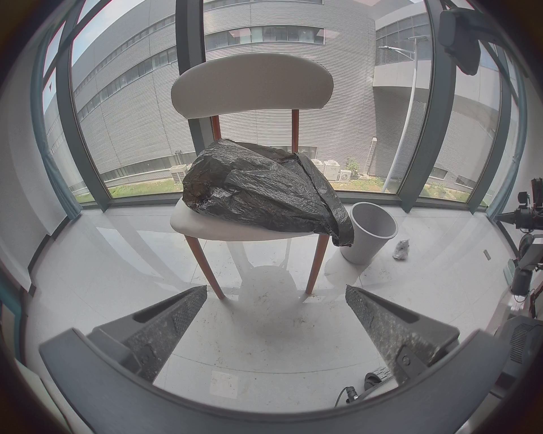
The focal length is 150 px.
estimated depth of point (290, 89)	32.2 centimeters.
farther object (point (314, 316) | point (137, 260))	Point (137, 260).
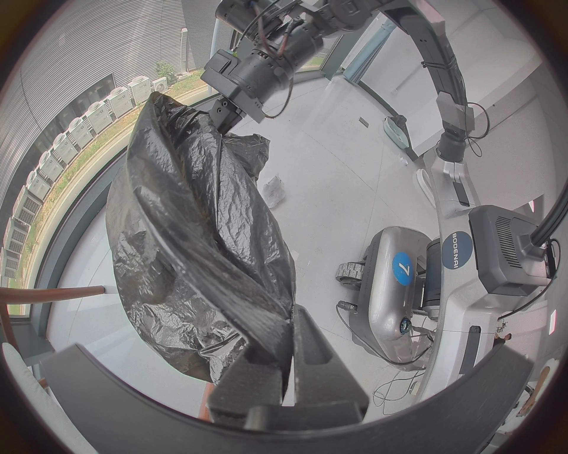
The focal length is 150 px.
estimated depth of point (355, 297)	56.4 centimeters.
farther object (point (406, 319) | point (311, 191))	Point (311, 191).
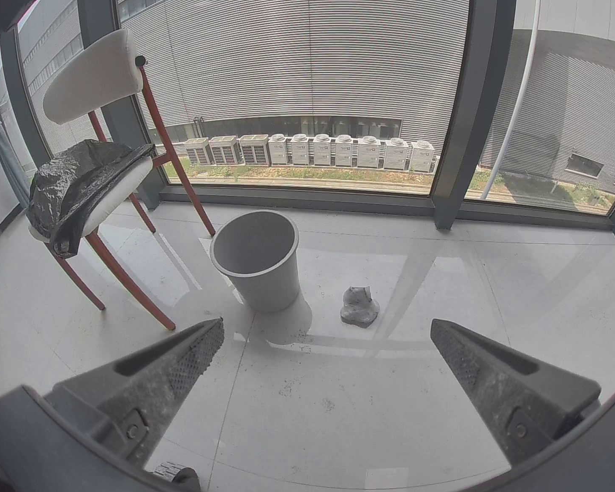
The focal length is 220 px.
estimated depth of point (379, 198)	84.0 centimeters.
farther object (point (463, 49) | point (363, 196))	Point (363, 196).
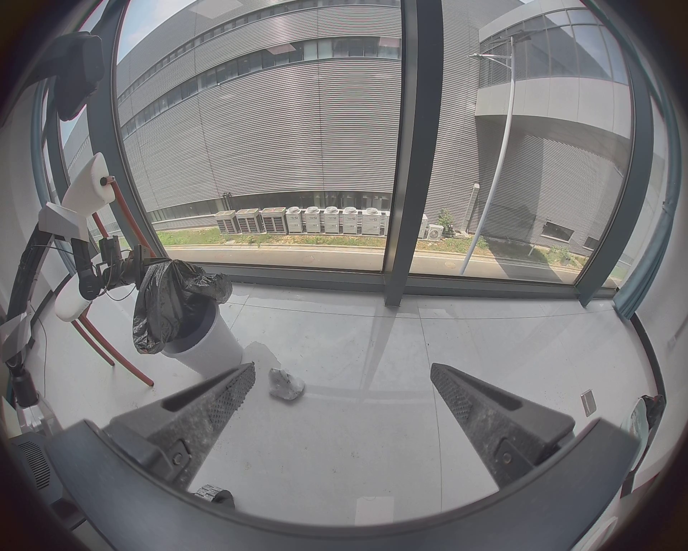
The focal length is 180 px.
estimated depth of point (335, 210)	68.0 centimeters.
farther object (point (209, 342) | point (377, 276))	Point (377, 276).
